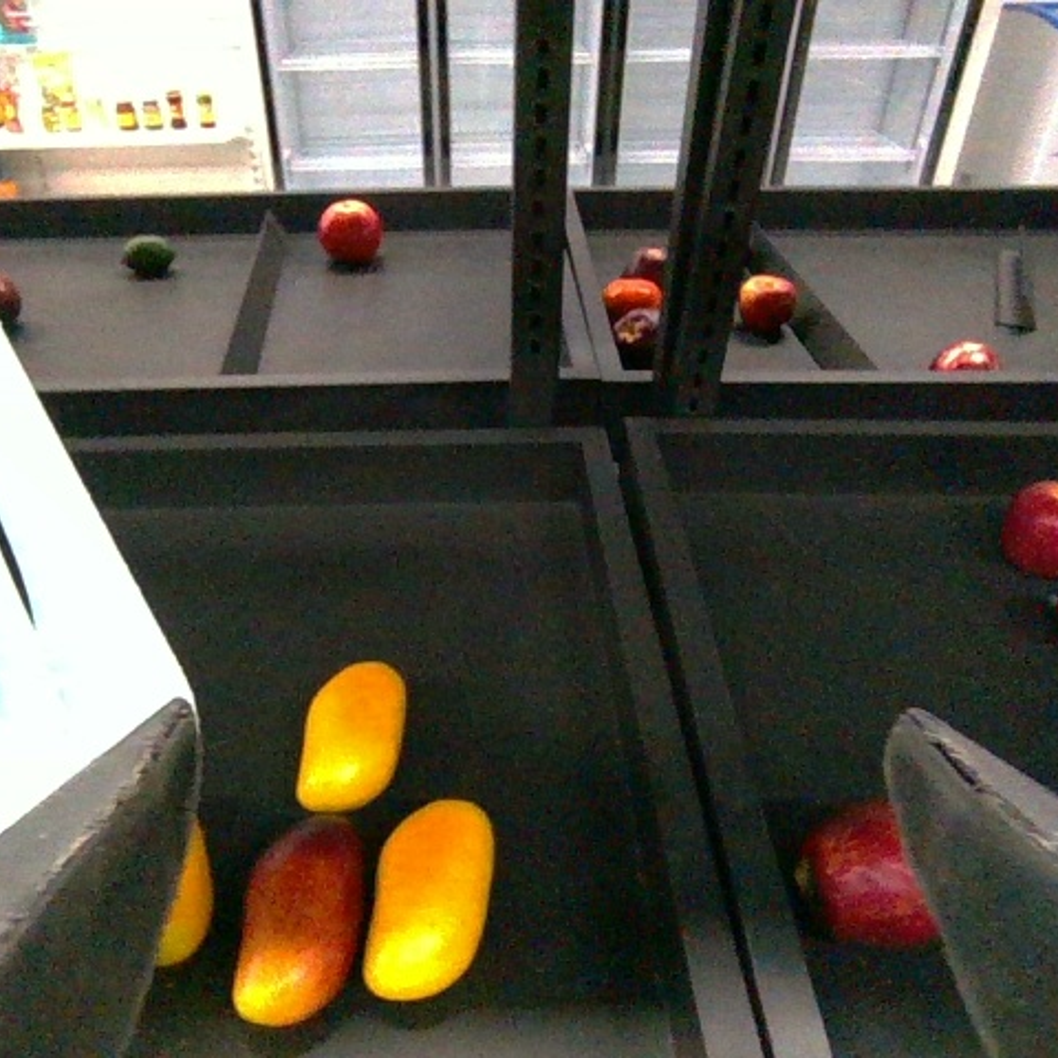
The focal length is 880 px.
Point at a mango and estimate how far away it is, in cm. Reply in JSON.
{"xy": [305, 898], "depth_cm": 48.3}
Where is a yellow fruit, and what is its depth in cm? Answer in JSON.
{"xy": [437, 858], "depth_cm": 50.6}
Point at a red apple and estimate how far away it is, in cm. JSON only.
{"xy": [349, 225], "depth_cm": 136.4}
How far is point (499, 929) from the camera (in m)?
0.514
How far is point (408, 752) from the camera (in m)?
0.618
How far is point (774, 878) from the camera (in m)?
0.467
